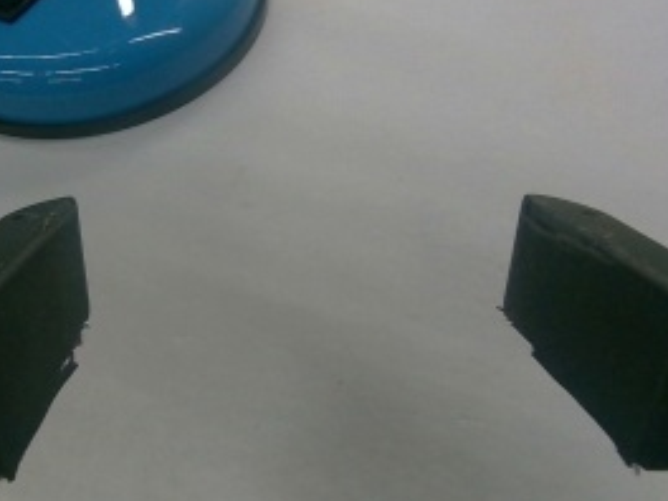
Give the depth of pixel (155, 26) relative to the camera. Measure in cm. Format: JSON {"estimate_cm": 17.1}
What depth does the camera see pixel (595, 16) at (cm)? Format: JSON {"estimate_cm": 22.2}
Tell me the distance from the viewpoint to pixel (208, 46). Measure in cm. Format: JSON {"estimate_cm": 18.0}
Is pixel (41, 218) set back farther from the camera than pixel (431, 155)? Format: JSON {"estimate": false}
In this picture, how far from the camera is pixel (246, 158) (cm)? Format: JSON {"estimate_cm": 17.6}
